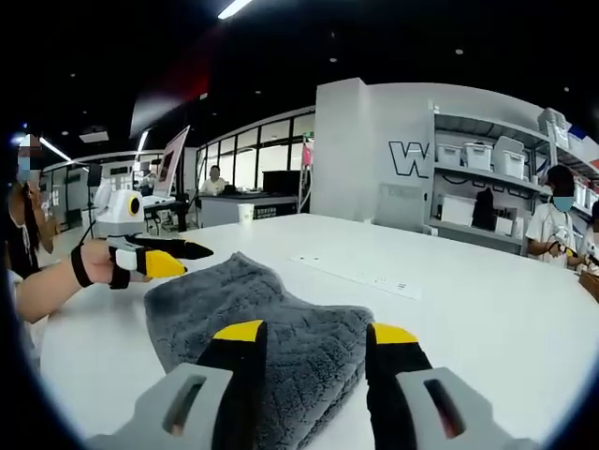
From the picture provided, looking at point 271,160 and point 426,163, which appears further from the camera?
point 271,160

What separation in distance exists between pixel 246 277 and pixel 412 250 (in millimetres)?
509

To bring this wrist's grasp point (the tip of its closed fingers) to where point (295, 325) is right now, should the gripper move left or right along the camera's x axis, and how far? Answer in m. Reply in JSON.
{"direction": "left", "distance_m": 0.026}

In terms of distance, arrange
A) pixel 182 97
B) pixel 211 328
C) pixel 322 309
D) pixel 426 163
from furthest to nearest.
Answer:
pixel 426 163 → pixel 182 97 → pixel 322 309 → pixel 211 328

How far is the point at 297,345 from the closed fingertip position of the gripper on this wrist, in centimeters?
4.2

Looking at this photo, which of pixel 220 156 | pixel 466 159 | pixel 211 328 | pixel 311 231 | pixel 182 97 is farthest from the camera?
pixel 220 156

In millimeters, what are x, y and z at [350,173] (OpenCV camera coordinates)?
(522, -797, 2486)

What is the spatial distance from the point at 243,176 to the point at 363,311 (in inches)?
202.77

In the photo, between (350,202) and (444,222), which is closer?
(444,222)

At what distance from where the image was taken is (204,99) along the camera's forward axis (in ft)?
1.32

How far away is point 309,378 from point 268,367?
29 millimetres

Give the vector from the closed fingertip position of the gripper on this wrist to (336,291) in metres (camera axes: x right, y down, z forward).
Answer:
(0.032, 0.040, 0.196)

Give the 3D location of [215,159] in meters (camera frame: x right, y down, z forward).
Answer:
(-2.984, -2.341, 5.372)

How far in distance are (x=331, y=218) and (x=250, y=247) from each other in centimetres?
59.4

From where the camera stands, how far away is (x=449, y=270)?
40.7 cm

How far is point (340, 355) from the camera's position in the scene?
12.5 cm

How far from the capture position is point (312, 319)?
18.2 centimetres

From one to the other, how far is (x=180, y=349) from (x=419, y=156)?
2.71 m

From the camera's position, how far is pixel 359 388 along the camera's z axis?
139 mm

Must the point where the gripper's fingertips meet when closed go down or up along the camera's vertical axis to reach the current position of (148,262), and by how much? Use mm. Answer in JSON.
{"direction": "up", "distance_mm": 30}

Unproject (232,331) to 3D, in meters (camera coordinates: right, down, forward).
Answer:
(-0.039, 0.049, 0.085)

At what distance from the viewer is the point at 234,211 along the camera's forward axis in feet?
7.21

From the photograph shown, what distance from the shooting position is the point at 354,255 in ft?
1.64

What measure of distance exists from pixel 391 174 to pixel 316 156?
1.08 meters

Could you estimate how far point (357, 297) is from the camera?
0.30 meters

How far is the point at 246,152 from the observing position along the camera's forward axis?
4562 millimetres

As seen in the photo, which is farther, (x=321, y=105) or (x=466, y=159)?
(x=321, y=105)
